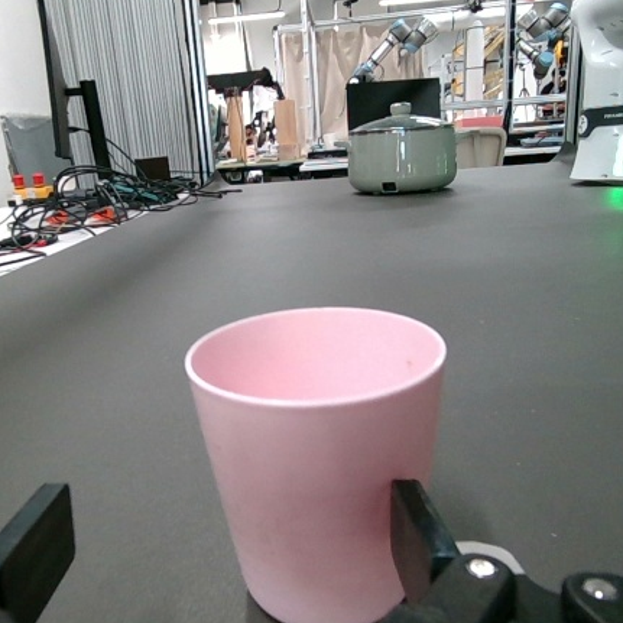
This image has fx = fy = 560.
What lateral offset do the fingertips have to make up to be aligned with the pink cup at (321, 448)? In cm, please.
It's 2.2 cm right.
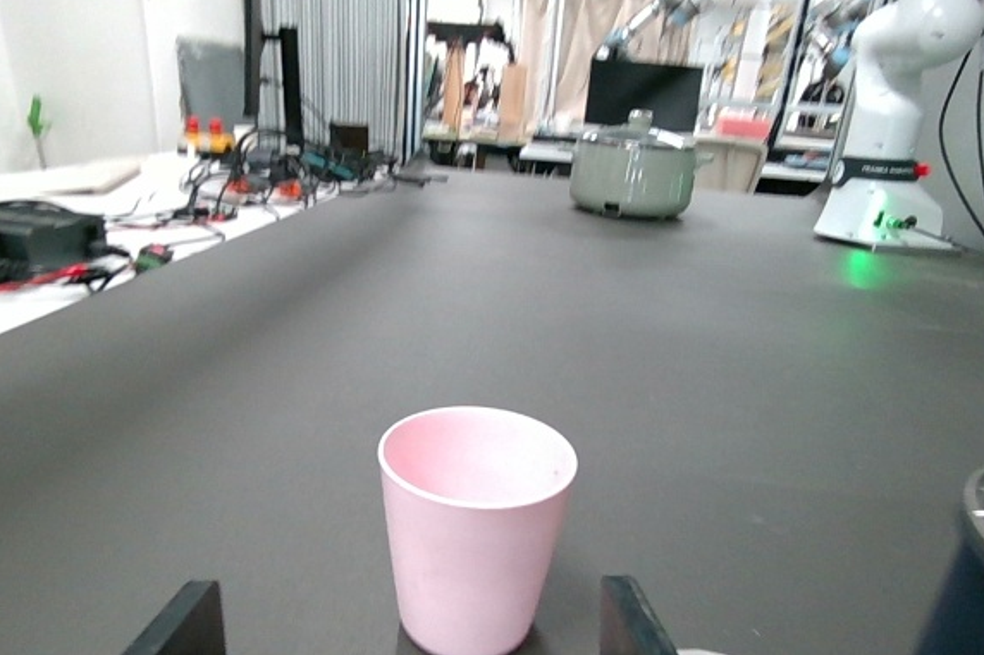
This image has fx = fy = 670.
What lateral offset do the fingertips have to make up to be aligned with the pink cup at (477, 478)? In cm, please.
It's 1.8 cm right.
